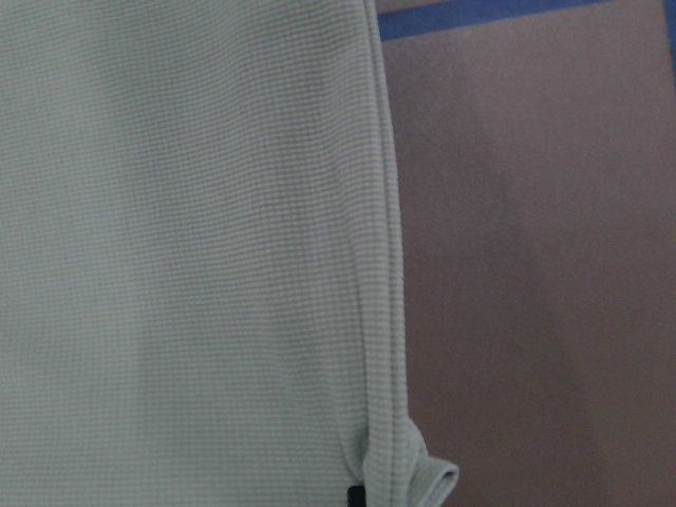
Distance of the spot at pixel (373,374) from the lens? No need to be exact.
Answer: Its depth is about 6 in.
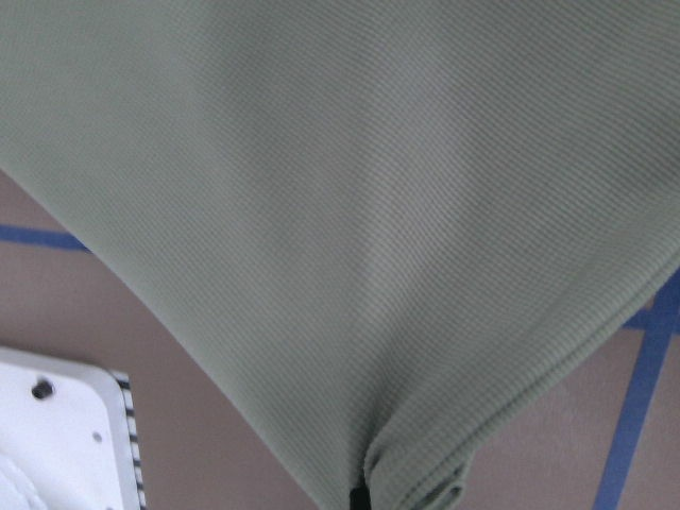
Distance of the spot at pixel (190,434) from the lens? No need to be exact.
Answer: Its depth is about 12 in.
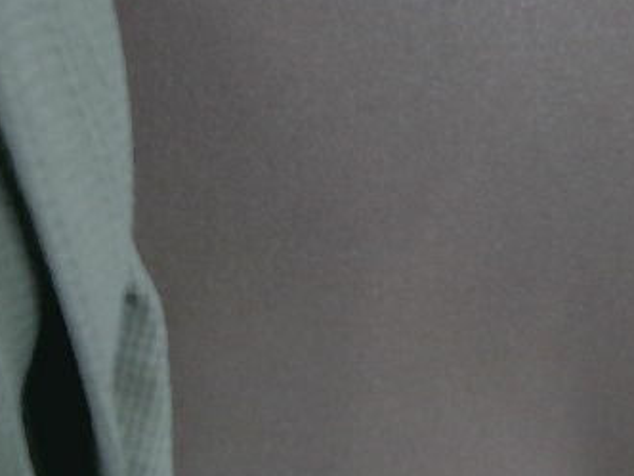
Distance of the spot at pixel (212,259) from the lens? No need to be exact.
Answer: Its depth is about 6 in.
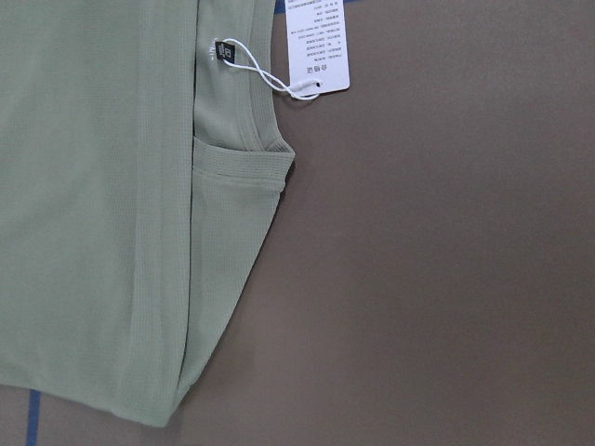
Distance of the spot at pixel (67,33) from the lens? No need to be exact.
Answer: Its depth is about 14 in.
